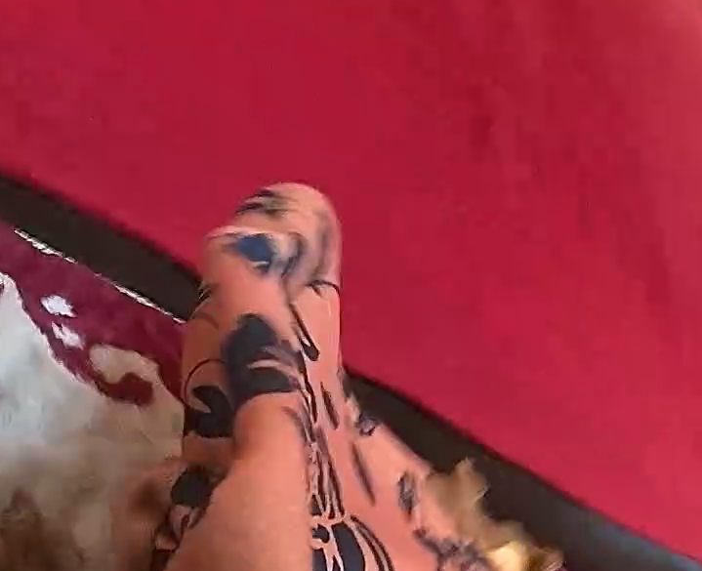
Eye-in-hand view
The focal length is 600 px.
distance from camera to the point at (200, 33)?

0.367 meters

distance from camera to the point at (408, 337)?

0.416 meters

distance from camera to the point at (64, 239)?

0.354 meters

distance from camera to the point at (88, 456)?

0.251 meters

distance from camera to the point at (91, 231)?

0.358 meters

